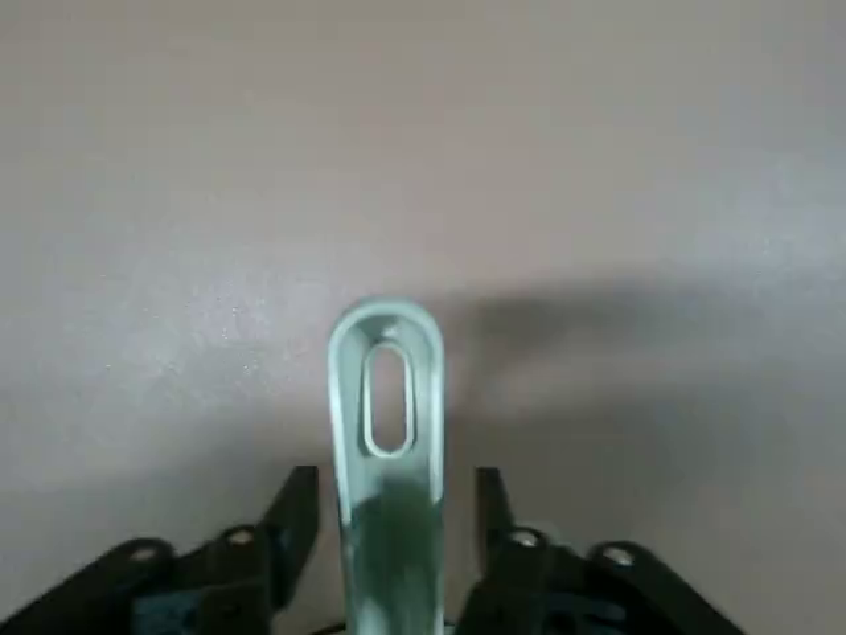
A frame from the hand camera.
Give the lateral move that would center the gripper on the dustpan handle at pixel (386, 422). Report lengths in cm. left: 1.0
Along the gripper's axis, how far is the dustpan handle at pixel (386, 422) ahead of the jaws? Report lengths in cm. 6.8
